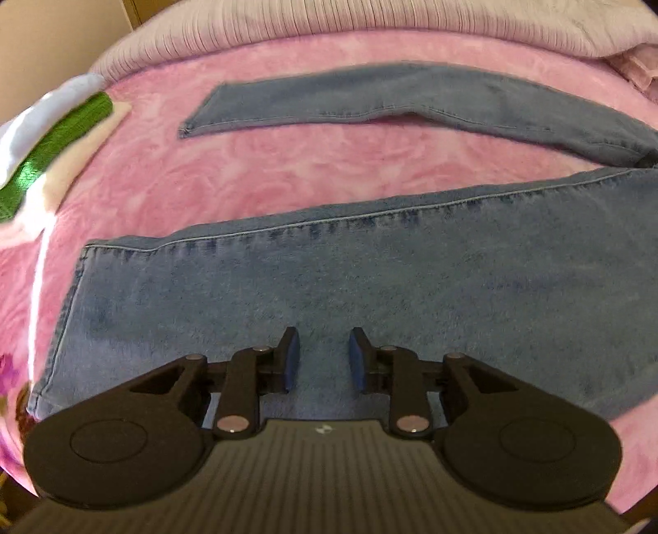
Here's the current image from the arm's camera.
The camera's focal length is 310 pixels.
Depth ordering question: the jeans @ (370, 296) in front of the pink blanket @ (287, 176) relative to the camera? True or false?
true
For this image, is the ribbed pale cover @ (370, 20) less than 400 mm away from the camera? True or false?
false
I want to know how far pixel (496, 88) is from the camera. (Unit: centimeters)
Roughly 34.0 cm.
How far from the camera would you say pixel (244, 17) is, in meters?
0.496 m or so.
